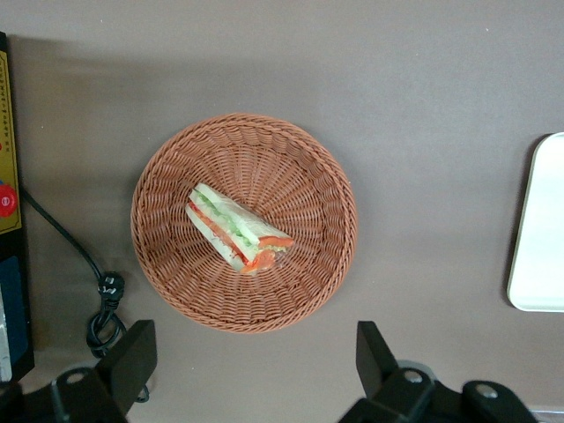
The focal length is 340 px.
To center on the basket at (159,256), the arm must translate left.
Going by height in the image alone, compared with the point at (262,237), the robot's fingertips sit lower.
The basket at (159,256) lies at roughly 468 millimetres from the camera.
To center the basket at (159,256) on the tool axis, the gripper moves 158 millimetres left and 53 millimetres down.
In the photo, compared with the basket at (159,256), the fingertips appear lower.
